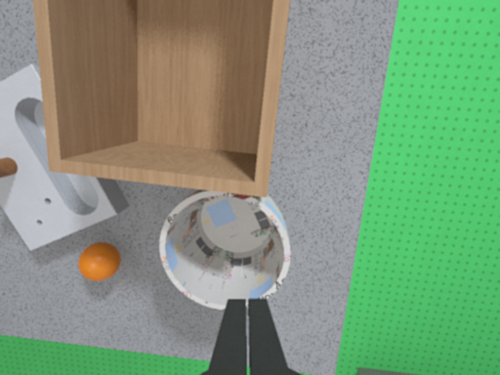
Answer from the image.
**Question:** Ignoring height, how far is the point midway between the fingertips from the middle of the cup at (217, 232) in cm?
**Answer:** 2.0

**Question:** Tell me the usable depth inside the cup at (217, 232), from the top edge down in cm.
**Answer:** 5.1

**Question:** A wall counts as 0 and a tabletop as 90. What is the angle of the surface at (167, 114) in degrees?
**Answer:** 90

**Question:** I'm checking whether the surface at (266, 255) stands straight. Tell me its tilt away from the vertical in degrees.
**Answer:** 13

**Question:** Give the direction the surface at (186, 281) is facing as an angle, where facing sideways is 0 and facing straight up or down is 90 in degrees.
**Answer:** 3

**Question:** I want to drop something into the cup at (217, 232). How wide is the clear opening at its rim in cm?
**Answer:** 6.9

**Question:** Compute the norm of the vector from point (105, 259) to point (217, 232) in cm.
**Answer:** 8.5

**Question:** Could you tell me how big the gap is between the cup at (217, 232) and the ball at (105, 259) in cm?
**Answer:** 6.4

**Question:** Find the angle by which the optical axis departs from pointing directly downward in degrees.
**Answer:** 16

